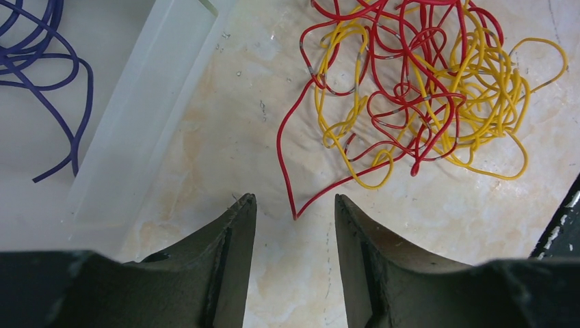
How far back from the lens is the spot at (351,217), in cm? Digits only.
10.7
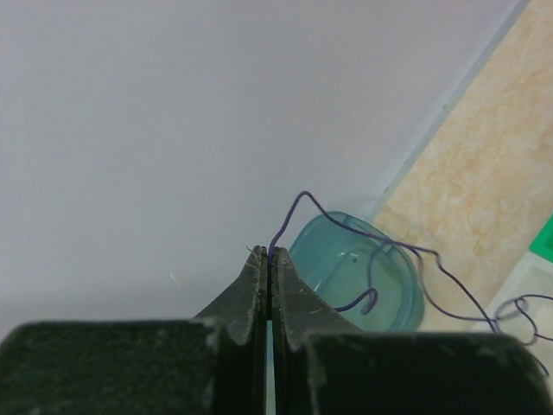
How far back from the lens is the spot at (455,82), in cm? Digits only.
60.1
